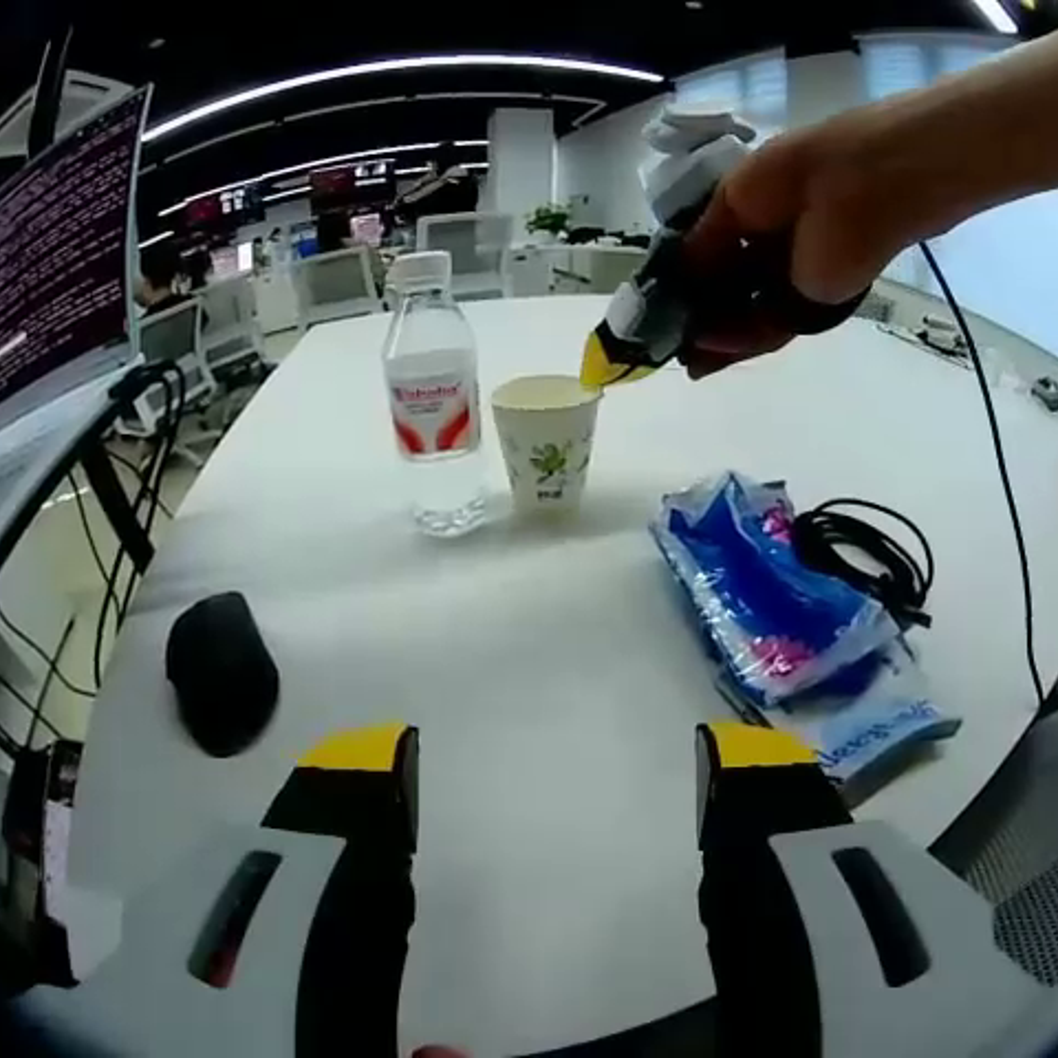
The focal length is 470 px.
Image-space vertical direction needed to move the paper cup onto the black mouse: up or down?
Options: up | down
Answer: down
Would a person carrying the black mouse over to the paper cup have to move it toward the right or the left side of the photo?
Options: right | left
Answer: right
Is the paper cup thinner than 0.1 m across?
Options: No | Yes
Answer: Yes
Given the white cap near [415, 270], is the black mouse down or up from it in the picture?
Options: up | down
Answer: down
Which horizontal direction does the white cap near [415, 270] take toward the black mouse in this image, right or left?
Options: left | right
Answer: left
